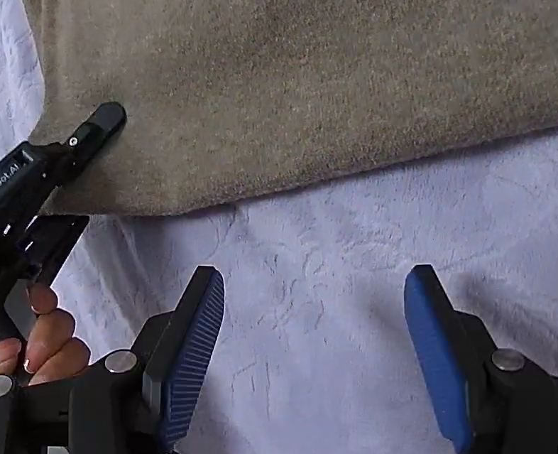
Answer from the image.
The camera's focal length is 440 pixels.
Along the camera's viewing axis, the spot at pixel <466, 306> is 13.7 centimetres out.
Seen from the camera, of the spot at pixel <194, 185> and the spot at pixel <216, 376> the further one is the spot at pixel <216, 376>.
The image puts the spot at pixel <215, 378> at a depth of 24.6 centimetres.
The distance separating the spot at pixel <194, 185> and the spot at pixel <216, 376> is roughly 11.6 centimetres.
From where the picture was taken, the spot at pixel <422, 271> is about 11.9 centimetres away.
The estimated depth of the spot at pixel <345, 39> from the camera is 14.1 centimetres.
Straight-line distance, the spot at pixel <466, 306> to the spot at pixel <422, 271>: 3.2 centimetres.
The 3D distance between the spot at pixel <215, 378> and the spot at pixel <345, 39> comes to 19.6 centimetres.
